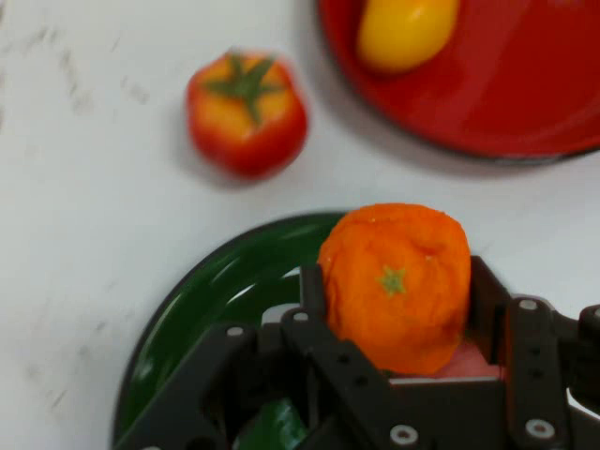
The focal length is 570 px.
**Question:** Let me know the depth of the spot at 259,349. Give it in inches.
**Answer:** 5

**Question:** Give the 3D distance separating the spot at 179,287 and the spot at 259,349. Give it in inches.
**Answer:** 7

**Question:** How far from the spot at 262,127 is the spot at 352,140, in inches?
**Answer:** 3

**Question:** For this photo, is the spot at 179,287 or the spot at 116,177 closer to the camera?
**Answer:** spot at 179,287

**Question:** What depth does the camera see the spot at 352,140 at, in inches?
**Answer:** 15

